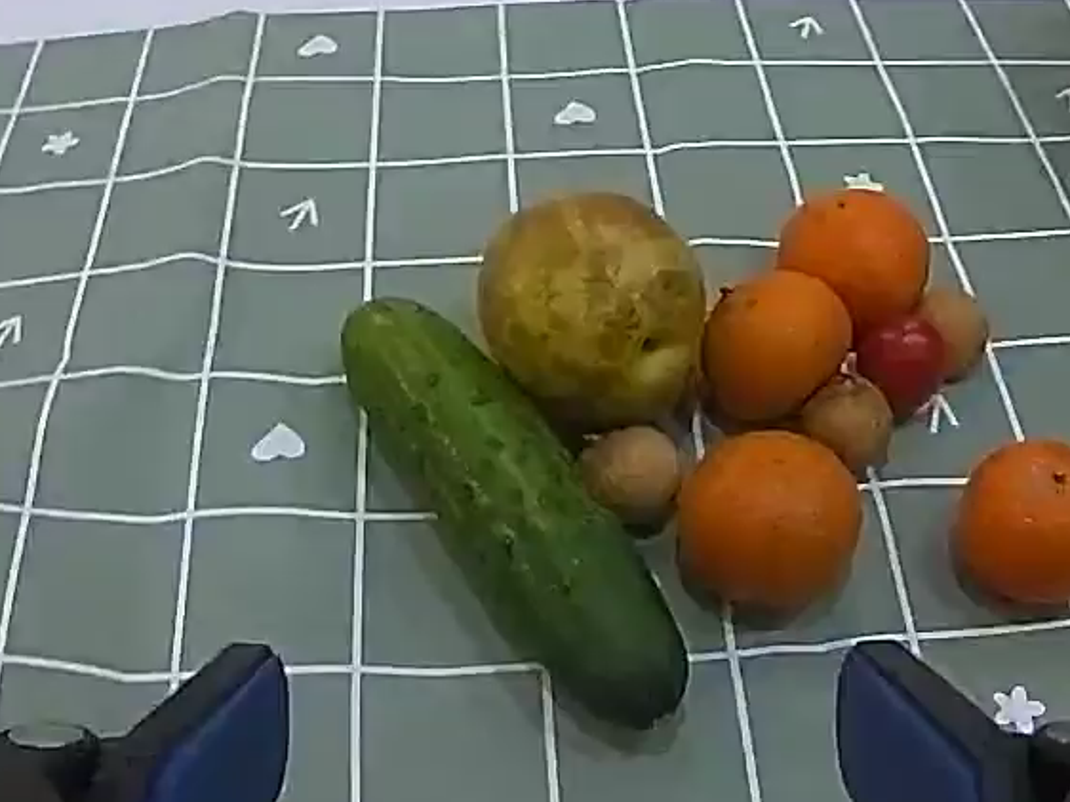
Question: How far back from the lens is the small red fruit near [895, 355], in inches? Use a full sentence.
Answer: The small red fruit near [895, 355] sits 15.5 in from the camera.

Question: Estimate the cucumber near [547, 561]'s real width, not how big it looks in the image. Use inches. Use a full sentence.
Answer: The estimated width of the cucumber near [547, 561] is 1.5 in.

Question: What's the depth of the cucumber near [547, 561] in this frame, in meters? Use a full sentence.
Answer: Relative to the camera, the cucumber near [547, 561] sits at a depth of 0.335 m.

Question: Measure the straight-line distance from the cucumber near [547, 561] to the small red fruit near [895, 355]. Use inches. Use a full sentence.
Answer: distance from the cucumber near [547, 561] to the small red fruit near [895, 355] is roughly 4.9 in

